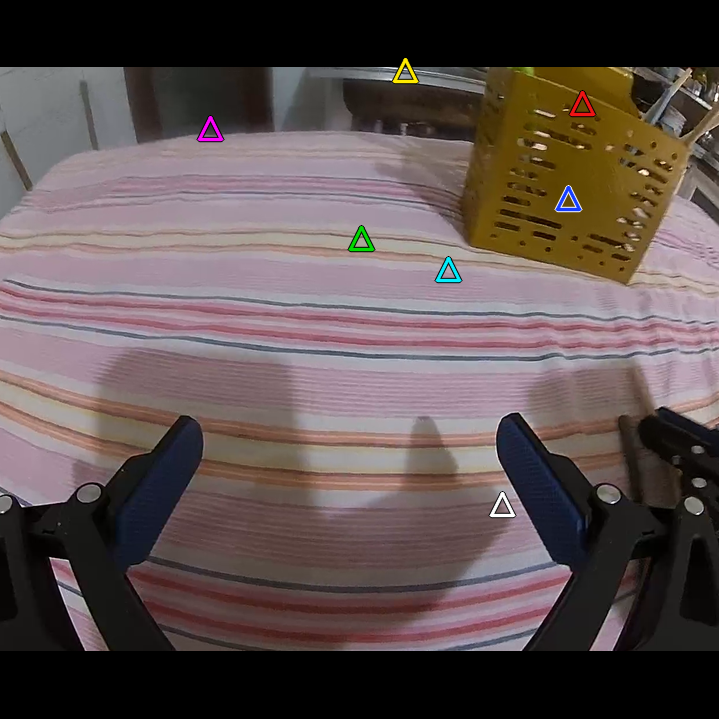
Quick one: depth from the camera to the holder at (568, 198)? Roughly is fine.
around 19 centimeters
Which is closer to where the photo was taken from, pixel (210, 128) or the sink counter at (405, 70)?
the sink counter at (405, 70)
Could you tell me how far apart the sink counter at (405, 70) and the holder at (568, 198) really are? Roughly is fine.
around 81 centimeters
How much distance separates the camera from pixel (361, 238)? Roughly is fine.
around 23 centimeters
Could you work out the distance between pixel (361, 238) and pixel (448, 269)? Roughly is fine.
around 6 centimeters
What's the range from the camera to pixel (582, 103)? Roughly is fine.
around 14 centimeters
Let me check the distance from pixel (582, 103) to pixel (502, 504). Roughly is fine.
around 22 centimeters
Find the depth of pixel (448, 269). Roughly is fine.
around 22 centimeters
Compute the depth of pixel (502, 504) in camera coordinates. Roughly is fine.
around 14 centimeters
